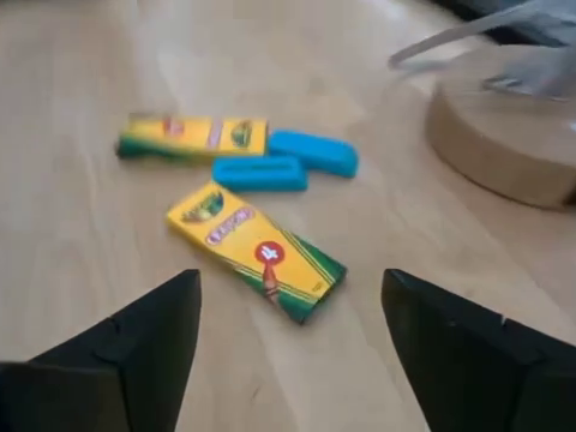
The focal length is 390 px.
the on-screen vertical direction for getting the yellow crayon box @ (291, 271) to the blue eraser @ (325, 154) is up
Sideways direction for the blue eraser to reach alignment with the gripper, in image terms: left.
